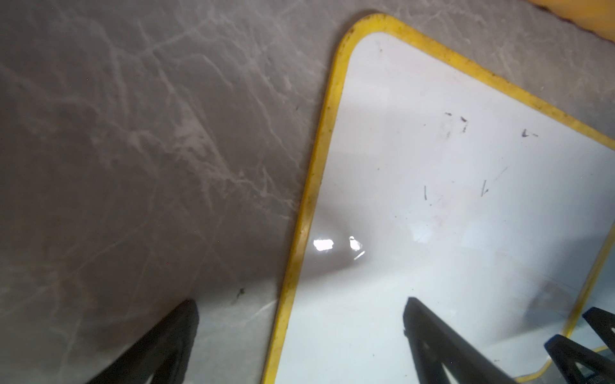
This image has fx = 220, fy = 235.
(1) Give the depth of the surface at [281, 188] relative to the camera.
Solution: 94 millimeters
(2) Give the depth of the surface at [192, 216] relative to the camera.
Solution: 85 millimeters
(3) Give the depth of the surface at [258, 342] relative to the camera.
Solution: 108 millimeters
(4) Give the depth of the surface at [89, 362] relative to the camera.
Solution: 86 millimeters
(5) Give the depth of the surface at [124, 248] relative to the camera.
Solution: 80 millimeters
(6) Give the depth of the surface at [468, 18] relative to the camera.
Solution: 103 millimeters
